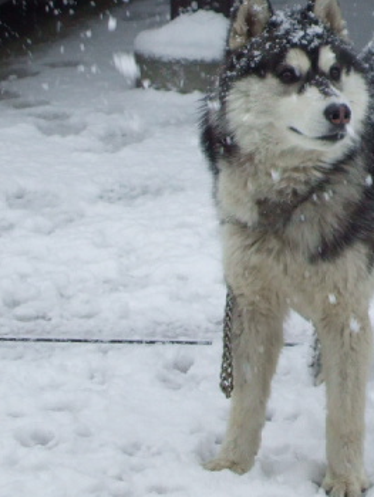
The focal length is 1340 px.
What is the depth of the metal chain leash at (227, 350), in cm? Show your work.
Opposite edges: (227, 290), (226, 398)
Real size: about 28.1 cm
Size in pixels = sqrt((227 - 226)^2 + (398 - 290)^2) = 108 px
Distance = focal length * real size / size in pixels = 1340 * 28.1 / 108 = 348.6 cm
